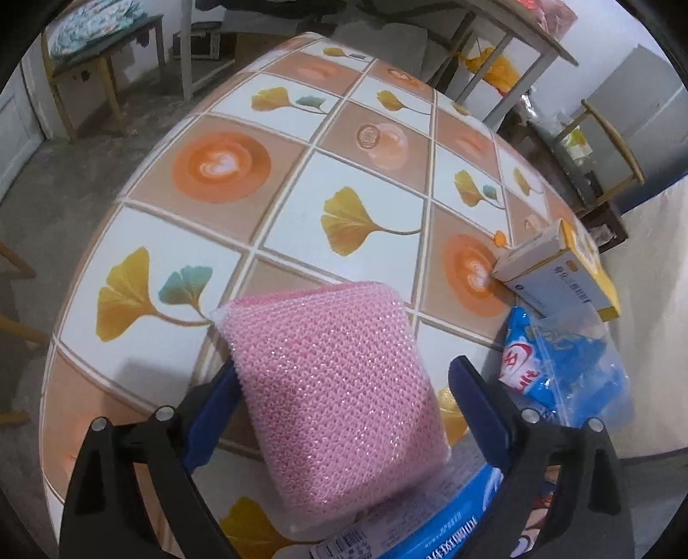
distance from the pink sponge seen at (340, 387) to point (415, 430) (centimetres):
3.8
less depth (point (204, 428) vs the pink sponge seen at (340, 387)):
point (204, 428)
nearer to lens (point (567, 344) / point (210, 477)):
point (210, 477)
